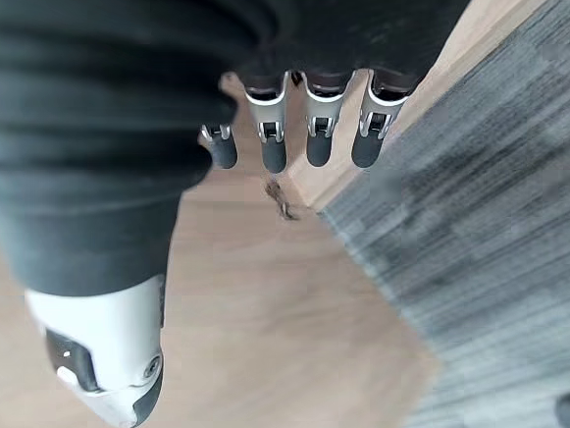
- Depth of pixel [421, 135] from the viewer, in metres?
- Roughly 0.643 m.
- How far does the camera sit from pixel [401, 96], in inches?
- Close to 5.1 in.
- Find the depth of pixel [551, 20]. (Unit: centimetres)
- Its depth is about 52.1 cm.
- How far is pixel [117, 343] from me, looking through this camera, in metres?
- Estimated at 0.060 m.
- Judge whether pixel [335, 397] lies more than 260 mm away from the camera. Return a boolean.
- true
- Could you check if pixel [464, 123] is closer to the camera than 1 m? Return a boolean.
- true
